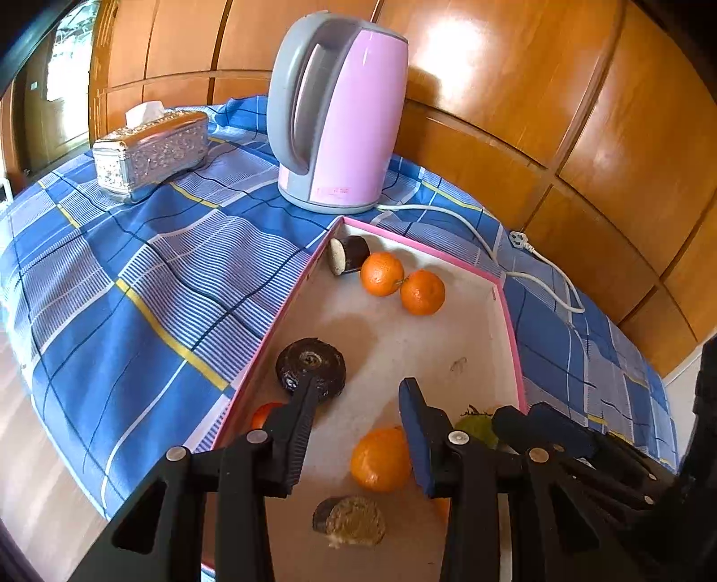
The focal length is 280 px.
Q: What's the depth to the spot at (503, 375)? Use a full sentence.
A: The distance between the lens and the spot at (503, 375) is 211 millimetres.
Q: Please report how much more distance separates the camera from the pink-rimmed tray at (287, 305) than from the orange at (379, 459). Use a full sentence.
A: The extra depth of the pink-rimmed tray at (287, 305) over the orange at (379, 459) is 54 millimetres.
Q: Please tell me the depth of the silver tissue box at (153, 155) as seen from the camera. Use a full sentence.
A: The camera depth at the silver tissue box at (153, 155) is 250 millimetres.
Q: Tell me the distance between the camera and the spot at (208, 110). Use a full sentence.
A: The range from the camera to the spot at (208, 110) is 455 millimetres.
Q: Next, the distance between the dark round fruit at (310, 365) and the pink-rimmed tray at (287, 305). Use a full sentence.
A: Going straight from the dark round fruit at (310, 365) to the pink-rimmed tray at (287, 305) covers 47 millimetres.
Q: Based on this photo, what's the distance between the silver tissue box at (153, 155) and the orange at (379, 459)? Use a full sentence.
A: Measured point to point, the silver tissue box at (153, 155) and the orange at (379, 459) are 424 millimetres apart.
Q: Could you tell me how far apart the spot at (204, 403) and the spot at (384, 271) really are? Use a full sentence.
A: The actual distance between the spot at (204, 403) and the spot at (384, 271) is close to 167 millimetres.
